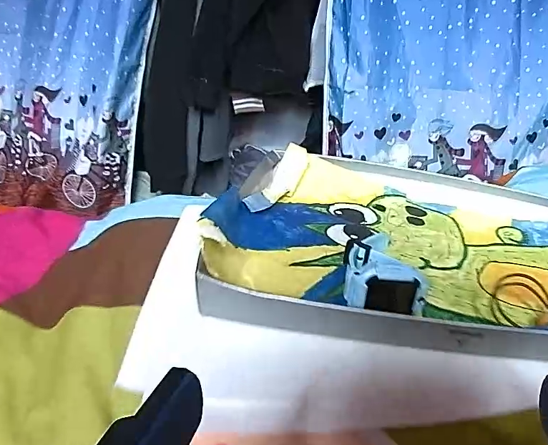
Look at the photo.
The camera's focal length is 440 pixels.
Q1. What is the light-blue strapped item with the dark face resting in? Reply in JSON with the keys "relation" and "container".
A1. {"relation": "in", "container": "shallow box with a painted cartoon inside"}

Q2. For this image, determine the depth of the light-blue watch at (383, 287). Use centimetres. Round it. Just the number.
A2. 28

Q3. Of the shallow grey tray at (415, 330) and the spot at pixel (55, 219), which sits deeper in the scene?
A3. spot at pixel (55, 219)

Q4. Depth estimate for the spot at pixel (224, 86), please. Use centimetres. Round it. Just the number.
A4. 96

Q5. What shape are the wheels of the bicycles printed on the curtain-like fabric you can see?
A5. The bicycle wheels are round.

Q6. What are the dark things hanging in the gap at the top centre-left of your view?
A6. They are dark clothes hanging up.

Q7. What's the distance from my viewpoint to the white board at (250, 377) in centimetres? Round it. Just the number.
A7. 26

